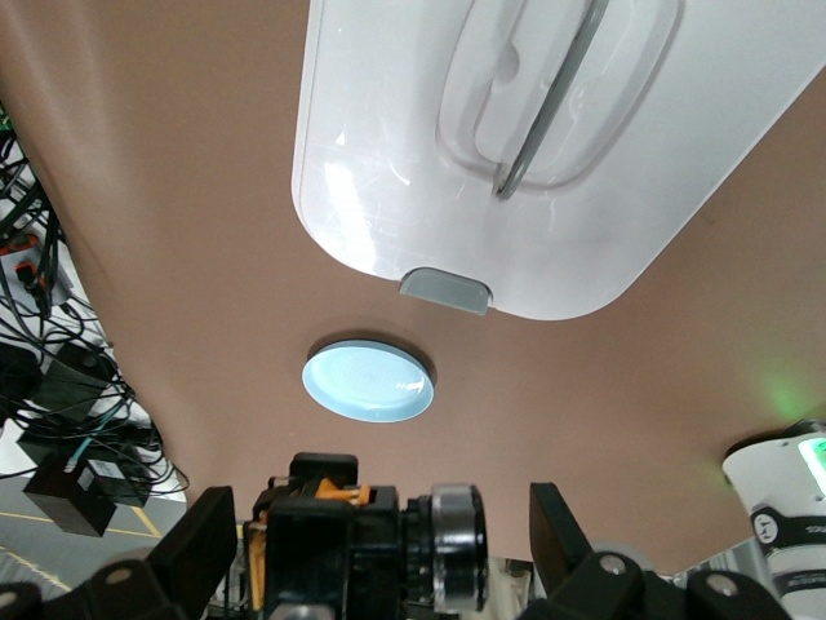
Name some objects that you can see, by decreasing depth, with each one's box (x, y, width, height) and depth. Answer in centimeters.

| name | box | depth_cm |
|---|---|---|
| black power adapter | [17, 430, 135, 78] | 101.0 |
| black power adapter | [23, 459, 93, 78] | 95.5 |
| black power adapter | [0, 342, 43, 83] | 78.6 |
| black power adapter | [32, 342, 84, 80] | 77.9 |
| light blue plate | [302, 340, 132, 82] | 71.1 |
| white plastic container | [293, 0, 533, 320] | 26.6 |

